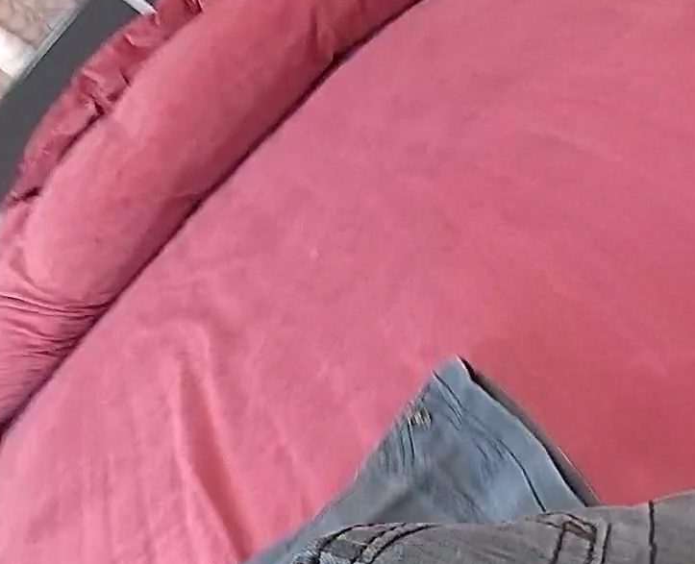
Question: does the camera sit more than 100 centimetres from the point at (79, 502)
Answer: Nope.

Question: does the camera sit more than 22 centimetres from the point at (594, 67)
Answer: Yep.

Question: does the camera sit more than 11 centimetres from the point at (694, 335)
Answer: Yep.

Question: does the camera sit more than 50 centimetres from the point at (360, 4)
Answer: Yep.

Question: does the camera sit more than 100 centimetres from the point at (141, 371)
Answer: Nope.

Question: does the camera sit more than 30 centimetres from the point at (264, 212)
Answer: Yep.

